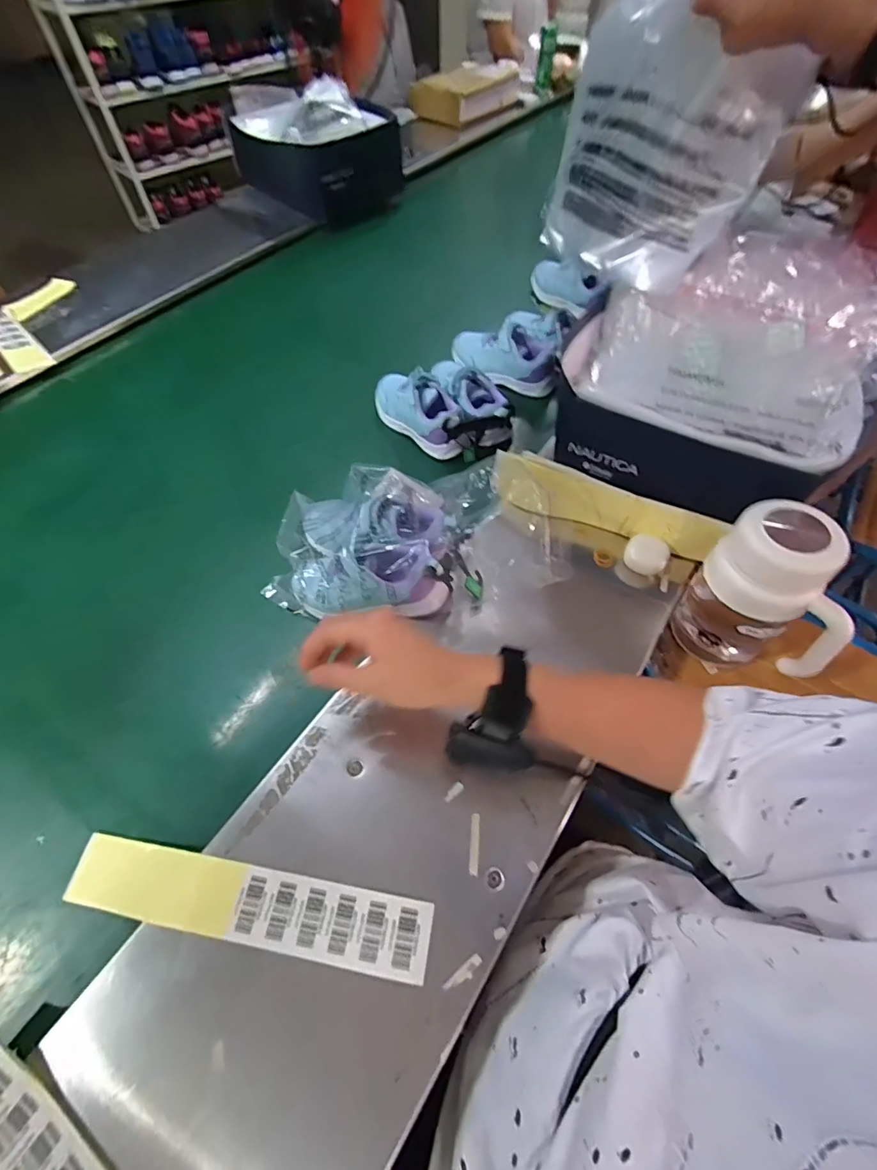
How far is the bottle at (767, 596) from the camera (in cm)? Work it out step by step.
Endpoints: (662, 636), (853, 636)
Physical size ~ 20.0 cm
Size in pixels = 853 - 662 = 191 px
Focal length ~ 470 px
Distance from the camera = focal length * physical size / size in pixels = 470 * 20.0 / 191 = 49.2 cm
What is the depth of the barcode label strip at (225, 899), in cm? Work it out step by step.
Endpoints: (75, 869), (428, 945)
Physical size ~ 29.9 cm
Size in pixels = sqrt((428 - 75)**2 + (945 - 869)**2) = 361 px
Distance from the camera = focal length * physical size / size in pixels = 470 * 29.9 / 361 = 38.9 cm
